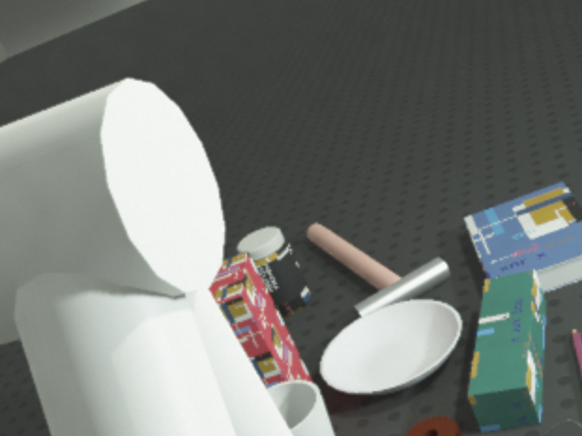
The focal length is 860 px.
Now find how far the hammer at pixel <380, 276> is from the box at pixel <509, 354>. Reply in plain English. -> Best guess: 27.0 centimetres.
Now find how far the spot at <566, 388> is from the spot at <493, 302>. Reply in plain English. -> Best guess: 11.5 centimetres.
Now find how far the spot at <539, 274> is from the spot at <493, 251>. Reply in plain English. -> Best guess: 7.6 centimetres.
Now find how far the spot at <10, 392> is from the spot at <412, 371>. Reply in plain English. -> Best guess: 60.5 centimetres.
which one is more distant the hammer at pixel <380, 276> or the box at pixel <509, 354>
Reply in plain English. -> The hammer is deeper.
